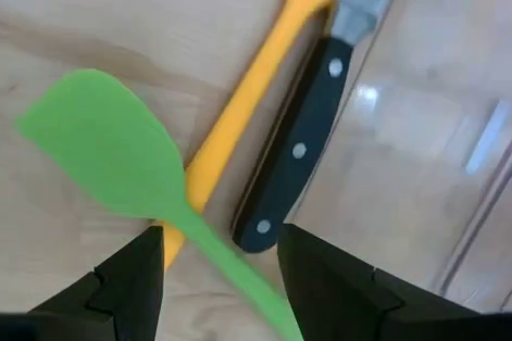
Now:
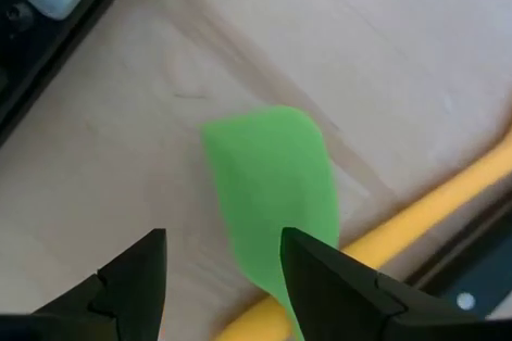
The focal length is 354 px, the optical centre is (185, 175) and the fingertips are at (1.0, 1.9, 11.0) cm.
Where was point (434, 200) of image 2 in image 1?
[252, 77]
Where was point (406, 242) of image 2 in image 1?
[244, 123]
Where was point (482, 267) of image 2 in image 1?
[303, 116]
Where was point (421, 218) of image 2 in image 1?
[248, 98]
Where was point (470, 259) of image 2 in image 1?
[294, 113]
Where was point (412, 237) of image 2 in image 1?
[247, 116]
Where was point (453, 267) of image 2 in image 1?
[284, 125]
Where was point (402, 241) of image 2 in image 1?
[241, 124]
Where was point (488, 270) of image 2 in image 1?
[311, 118]
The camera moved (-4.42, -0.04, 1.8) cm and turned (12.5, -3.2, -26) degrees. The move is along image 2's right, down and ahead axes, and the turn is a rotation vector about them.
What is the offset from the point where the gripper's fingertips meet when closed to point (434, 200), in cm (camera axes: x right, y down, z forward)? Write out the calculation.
In image 1: (252, 77)
Lens distortion: small
Corrected for the turn = (252, 77) rotated by (-12.5, 3.2, 26) degrees = (289, 196)
Disparity in x = 289 - 434 = -145 px
Pixels from centre = 289 - 185 = 104 px
Depth = (focal length · move right - pixels from centre · move ahead) / disparity = (354 · (-4.42) - 104 · 1.8) / (-145) = (-1564.68 - 187.2) / (-145) = -1751.88 / (-145) = 12.1 cm
Right of the camera = (x - centre x) · depth / focal length = (434 - 185) · 12.1 / 354 = 8.5 cm
Down from the camera = (y - centre y) · depth / focal length = (200 - 175) · 12.1 / 354 = 0.9 cm
Offset = (right, down, depth) - fingertips = (8.5, 0.9, 12.1) - (1.0, 1.9, 11.0) = (7.5, -1.0, 1.1) cm
Would the fingertips close on that exact spot? no
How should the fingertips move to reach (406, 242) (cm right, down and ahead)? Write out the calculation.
In image 1: (244, 123)
Lens distortion: small
Corrected for the turn = (244, 123) rotated by (-12.5, 3.2, 26) degrees = (264, 234)
Disparity in x = 264 - 406 = -142 px
Pixels from centre = 264 - 185 = 79 px
Depth = (focal length · move right - pixels from centre · move ahead) / disparity = (354 · (-4.42) - 79 · 1.8) / (-142) = (-1564.68 - 142.2) / (-142) = -1706.88 / (-142) = 12.0 cm
Right of the camera = (x - centre x) · depth / focal length = (406 - 185) · 12.0 / 354 = 7.5 cm
Down from the camera = (y - centre y) · depth / focal length = (242 - 175) · 12.0 / 354 = 2.3 cm
Offset = (right, down, depth) - fingertips = (7.5, 2.3, 12.0) - (1.0, 1.9, 11.0) = (6.5, 0.4, 1.0) cm
Would the fingertips close on that exact spot? no
